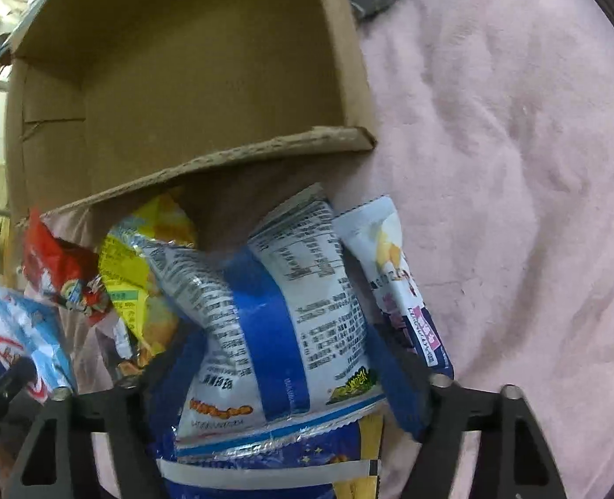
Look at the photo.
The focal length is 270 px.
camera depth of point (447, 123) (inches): 5.0
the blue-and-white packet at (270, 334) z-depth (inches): 3.6
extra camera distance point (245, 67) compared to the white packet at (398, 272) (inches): 1.3
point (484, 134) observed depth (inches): 4.7
